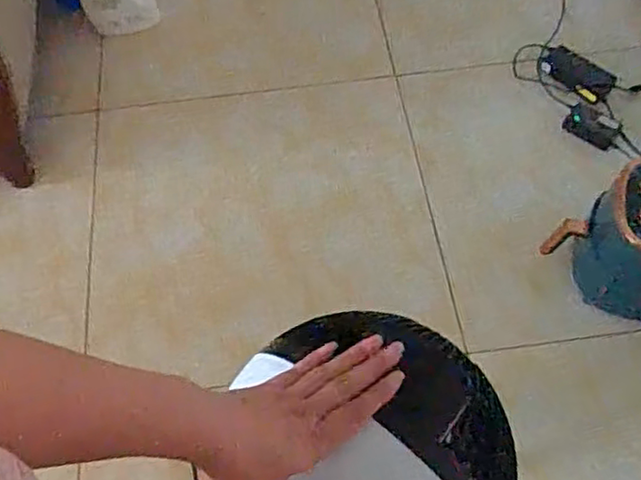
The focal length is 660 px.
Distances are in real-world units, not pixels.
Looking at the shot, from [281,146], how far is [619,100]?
2.511 feet

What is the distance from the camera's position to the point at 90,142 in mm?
1573

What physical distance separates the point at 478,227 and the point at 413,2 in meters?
0.659

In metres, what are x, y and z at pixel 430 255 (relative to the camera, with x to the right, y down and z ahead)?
(0.232, 0.033, 1.387)

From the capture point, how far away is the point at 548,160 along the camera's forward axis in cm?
141.4

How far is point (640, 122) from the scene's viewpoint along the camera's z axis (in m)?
1.431

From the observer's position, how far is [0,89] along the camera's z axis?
4.348ft

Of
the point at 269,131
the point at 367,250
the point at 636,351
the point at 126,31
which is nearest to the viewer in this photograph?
the point at 636,351

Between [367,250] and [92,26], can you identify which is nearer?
[367,250]

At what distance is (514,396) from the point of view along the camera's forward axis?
1.247 m

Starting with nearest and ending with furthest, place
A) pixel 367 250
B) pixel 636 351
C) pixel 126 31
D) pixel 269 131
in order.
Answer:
1. pixel 636 351
2. pixel 367 250
3. pixel 269 131
4. pixel 126 31

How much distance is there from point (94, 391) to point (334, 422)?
0.165 meters

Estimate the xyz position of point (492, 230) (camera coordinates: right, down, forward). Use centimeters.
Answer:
(35.8, -2.0, 137.7)

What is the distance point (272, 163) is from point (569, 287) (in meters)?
0.698

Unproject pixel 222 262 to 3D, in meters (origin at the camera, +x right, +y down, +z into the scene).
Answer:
(-0.216, 0.049, 1.460)

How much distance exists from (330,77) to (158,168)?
47.2 centimetres

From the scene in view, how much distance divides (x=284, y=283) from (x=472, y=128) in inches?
21.56

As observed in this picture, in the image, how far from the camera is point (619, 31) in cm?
159.4

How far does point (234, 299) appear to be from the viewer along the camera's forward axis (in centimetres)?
143.1

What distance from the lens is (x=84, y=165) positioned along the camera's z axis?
1.549m

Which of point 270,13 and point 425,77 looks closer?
point 425,77

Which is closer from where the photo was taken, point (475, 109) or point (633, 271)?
point (633, 271)

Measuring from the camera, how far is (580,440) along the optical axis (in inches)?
46.35
